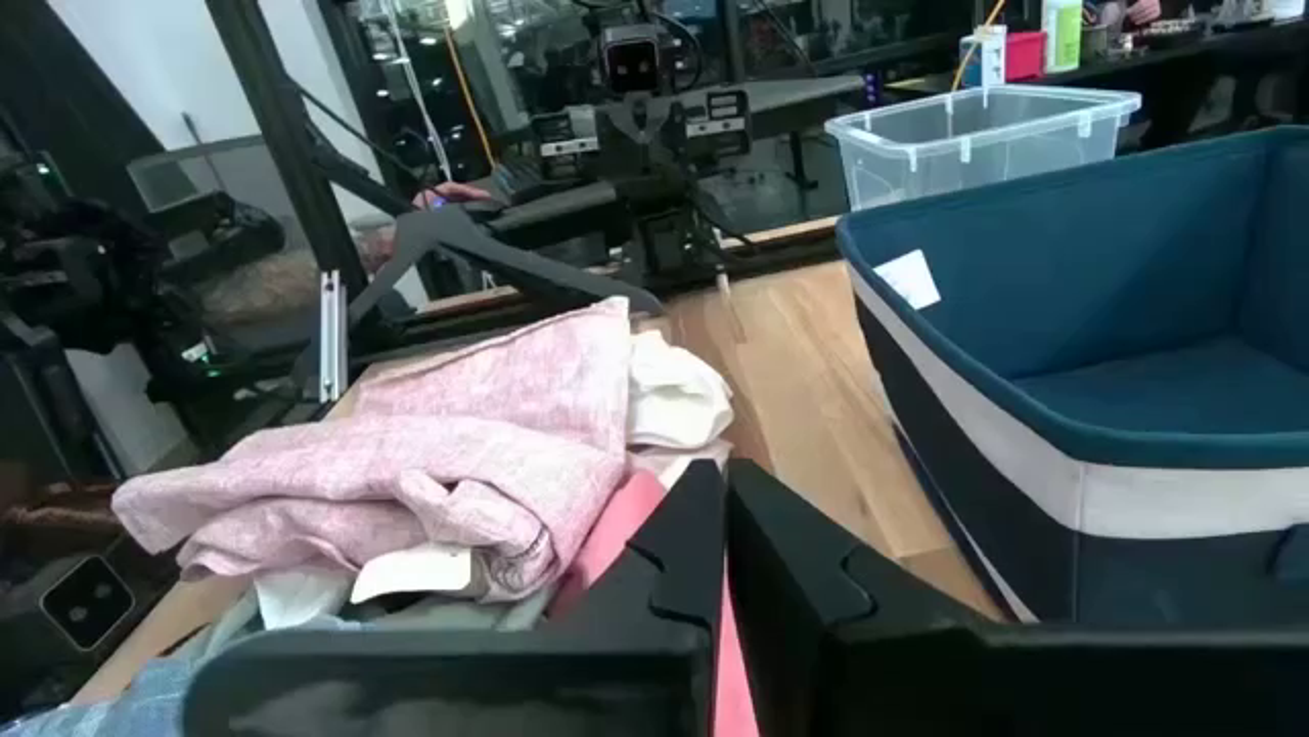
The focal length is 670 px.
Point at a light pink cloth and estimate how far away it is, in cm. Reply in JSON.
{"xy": [475, 459], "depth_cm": 33.1}
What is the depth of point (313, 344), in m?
0.774
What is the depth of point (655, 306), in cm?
70.6
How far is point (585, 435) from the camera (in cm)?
41.0
